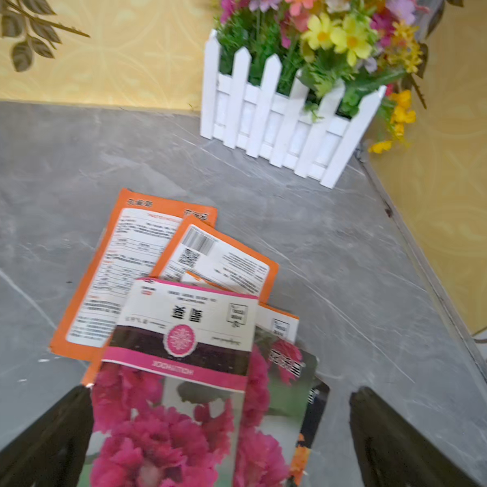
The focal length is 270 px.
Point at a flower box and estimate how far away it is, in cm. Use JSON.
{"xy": [258, 120], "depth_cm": 34.7}
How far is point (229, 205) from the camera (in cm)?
33.4
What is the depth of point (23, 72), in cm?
39.2
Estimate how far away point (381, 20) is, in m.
0.24
